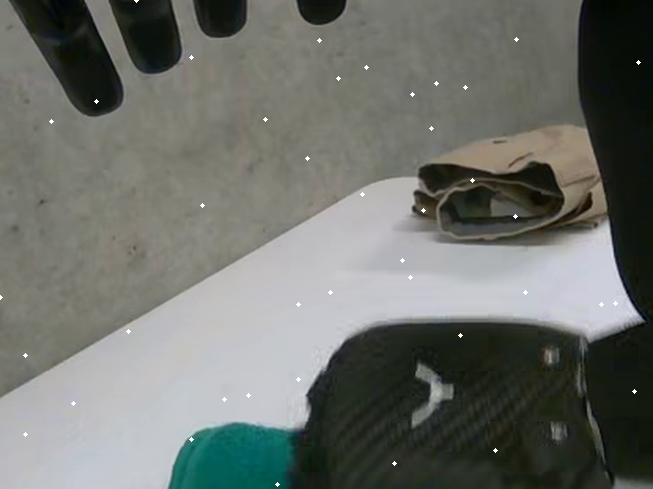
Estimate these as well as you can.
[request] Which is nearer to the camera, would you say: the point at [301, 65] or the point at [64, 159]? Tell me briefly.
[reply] The point at [64, 159], I think.
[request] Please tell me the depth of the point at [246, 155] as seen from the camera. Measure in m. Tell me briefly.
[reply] Depth: 0.843 meters.
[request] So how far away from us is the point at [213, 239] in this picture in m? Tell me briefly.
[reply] Maybe 0.814 meters.
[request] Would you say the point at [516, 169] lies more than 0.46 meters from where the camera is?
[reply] yes
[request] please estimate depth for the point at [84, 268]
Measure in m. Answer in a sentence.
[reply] I'd say 0.695 meters.
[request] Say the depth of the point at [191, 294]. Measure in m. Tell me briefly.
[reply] Depth: 0.762 meters.
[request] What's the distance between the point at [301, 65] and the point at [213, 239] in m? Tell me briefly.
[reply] Somewhere around 0.292 meters.
